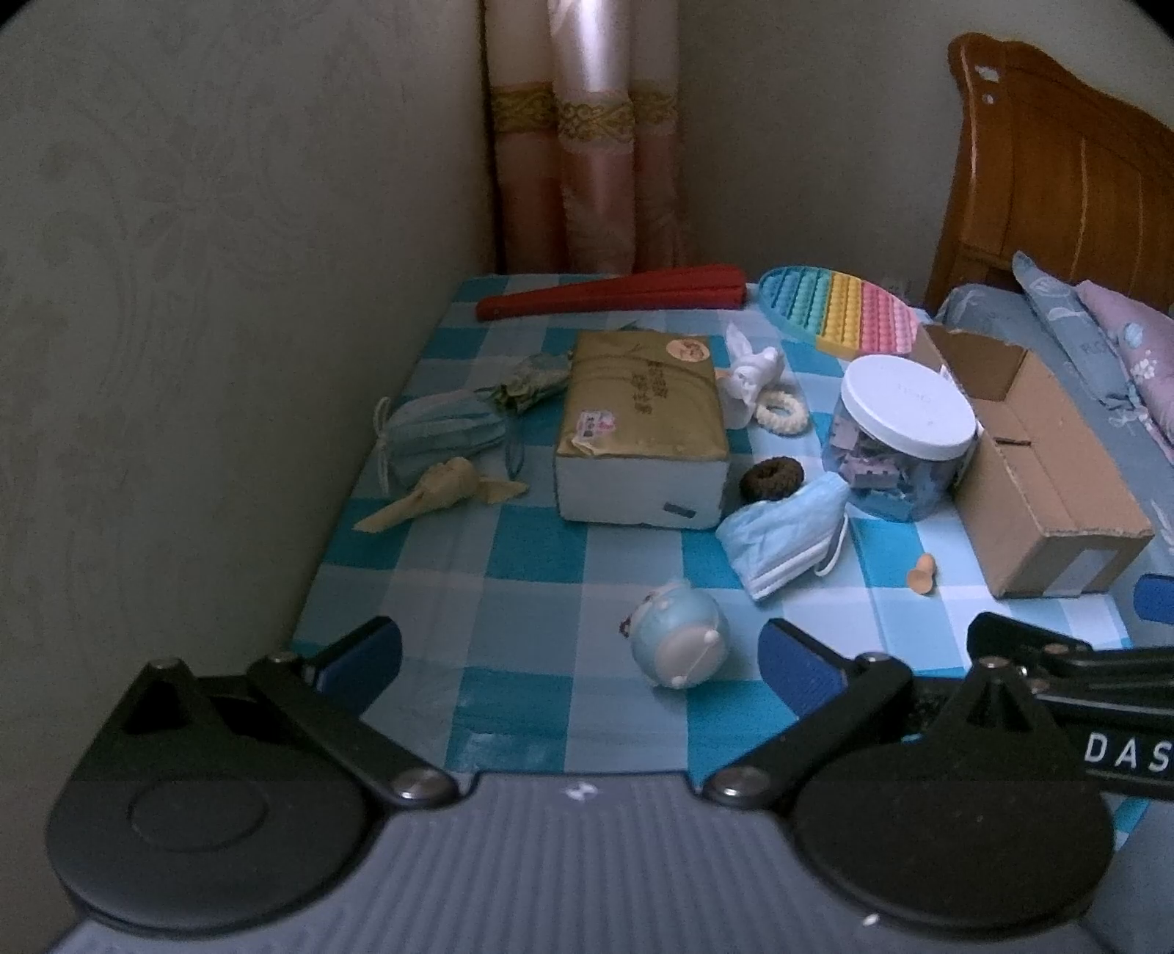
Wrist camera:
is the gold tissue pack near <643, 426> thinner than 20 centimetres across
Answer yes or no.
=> yes
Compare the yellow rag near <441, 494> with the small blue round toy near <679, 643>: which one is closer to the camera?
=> small blue round toy
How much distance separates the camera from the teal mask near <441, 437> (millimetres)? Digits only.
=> 350
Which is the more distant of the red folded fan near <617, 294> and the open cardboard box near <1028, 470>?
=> red folded fan
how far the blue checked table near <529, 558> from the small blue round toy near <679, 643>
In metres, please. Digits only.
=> 0.114
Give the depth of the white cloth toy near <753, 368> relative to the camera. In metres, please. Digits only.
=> 0.385
